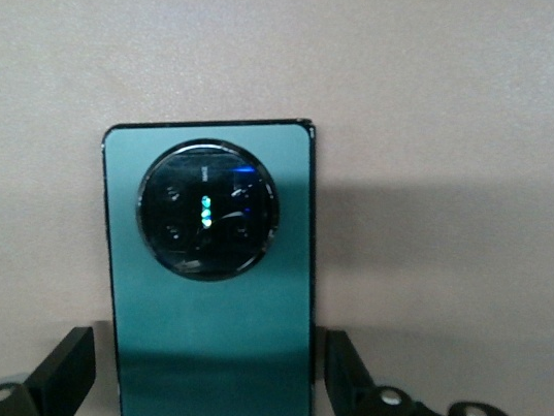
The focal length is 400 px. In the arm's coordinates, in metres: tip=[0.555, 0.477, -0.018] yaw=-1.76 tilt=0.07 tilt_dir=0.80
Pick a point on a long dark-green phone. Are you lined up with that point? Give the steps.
Long dark-green phone: pixel (209, 296)
Going straight down, the gripper lands at: (213, 340)
Error right in the image: about 0.002 m
Error up in the image: about 0.026 m
Image right, in the arm's axes = (cos(yaw), sin(yaw)) = (cos(-1.76), sin(-1.76)) = (-0.188, -0.982)
Image up, in the arm's axes = (-sin(yaw), cos(yaw)) = (0.982, -0.188)
Move = error right * image right + error up * image up = 0.002 * (-0.188, -0.982) + 0.026 * (0.982, -0.188) = (0.025, -0.007) m
New position = tip + move = (0.555, 0.477) + (0.025, -0.007) = (0.580, 0.470) m
Distance to move = sqrt(0.025^2 + (-0.007)^2) = 0.026 m
Lined up (within 0.02 m)? 0.026 >= 0.02, so no
